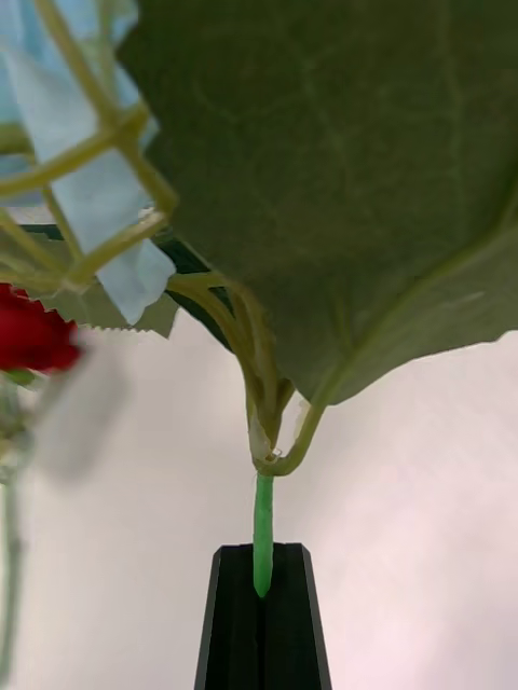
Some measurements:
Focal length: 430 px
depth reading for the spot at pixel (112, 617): 25.5 cm
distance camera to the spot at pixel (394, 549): 19.8 cm
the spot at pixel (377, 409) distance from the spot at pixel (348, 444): 2.2 cm
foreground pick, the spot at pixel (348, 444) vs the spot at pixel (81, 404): the spot at pixel (348, 444)
